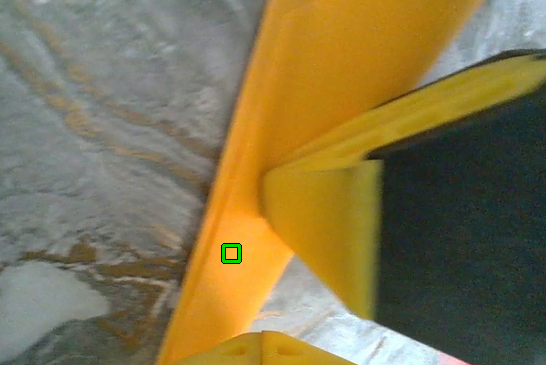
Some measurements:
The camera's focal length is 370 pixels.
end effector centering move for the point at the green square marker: left by 0.007 m, up by 0.022 m
